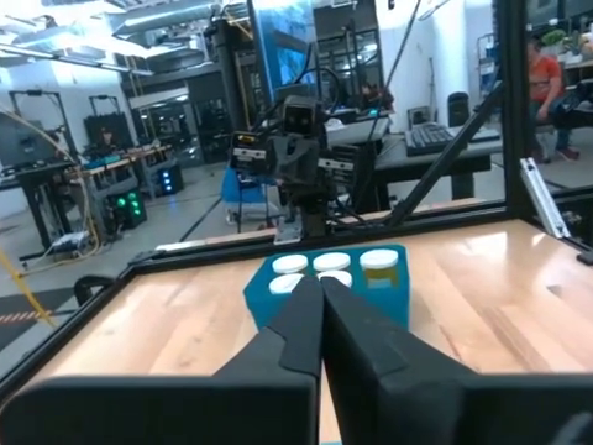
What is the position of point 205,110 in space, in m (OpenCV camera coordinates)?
(-1.207, -1.478, 5.269)

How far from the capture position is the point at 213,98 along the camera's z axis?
5236 mm

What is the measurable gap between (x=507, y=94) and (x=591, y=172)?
137.01 inches

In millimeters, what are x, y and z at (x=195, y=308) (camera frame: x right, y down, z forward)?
(-149, 127, 584)

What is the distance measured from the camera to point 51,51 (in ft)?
15.633

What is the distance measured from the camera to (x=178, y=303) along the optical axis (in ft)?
2.014

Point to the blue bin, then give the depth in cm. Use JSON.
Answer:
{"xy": [262, 294], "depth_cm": 45.5}

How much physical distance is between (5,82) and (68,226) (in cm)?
200.3

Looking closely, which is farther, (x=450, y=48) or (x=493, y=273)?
(x=450, y=48)

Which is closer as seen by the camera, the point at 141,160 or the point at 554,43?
the point at 554,43

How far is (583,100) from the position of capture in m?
0.839

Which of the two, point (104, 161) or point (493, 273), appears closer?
point (493, 273)

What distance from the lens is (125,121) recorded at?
504.8cm

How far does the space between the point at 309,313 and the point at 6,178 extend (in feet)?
14.926

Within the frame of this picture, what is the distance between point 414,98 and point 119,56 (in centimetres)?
371.8

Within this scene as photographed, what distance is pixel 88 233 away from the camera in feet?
14.007

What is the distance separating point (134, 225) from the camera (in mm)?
4881

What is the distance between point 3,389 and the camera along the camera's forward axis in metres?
0.434
